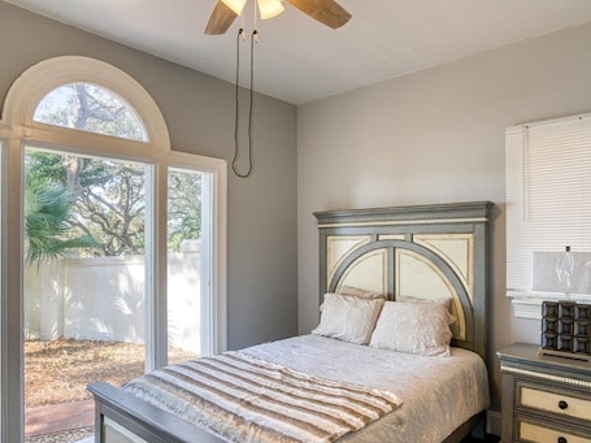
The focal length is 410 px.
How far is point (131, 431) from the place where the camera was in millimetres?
2125

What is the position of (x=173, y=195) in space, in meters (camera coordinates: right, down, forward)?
(-1.01, -0.21, 3.50)

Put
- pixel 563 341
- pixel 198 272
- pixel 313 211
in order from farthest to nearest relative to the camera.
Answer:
1. pixel 313 211
2. pixel 198 272
3. pixel 563 341

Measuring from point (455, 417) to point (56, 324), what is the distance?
2713 mm

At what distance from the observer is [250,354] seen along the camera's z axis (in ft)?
9.55

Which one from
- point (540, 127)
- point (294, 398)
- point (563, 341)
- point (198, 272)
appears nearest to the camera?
point (294, 398)

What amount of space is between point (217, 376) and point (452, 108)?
2693mm

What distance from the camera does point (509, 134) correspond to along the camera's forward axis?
9.81 ft

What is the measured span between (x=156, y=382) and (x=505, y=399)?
2.17 m

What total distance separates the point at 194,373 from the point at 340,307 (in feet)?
4.63

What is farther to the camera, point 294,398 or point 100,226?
point 100,226

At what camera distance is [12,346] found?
2.59m

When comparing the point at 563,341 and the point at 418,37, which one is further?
the point at 418,37

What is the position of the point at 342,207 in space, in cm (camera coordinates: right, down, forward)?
(47, -13, 408)

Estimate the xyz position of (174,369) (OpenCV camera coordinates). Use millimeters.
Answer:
(-733, 907, 2504)

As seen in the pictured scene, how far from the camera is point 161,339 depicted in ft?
10.8

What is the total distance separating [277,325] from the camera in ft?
13.7

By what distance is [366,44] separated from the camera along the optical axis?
3.12 m

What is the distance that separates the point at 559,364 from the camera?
7.61ft

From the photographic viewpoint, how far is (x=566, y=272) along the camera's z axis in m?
2.39

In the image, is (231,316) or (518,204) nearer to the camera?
(518,204)

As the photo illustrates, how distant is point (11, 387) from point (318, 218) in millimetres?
2734

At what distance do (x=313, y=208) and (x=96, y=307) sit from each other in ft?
7.26
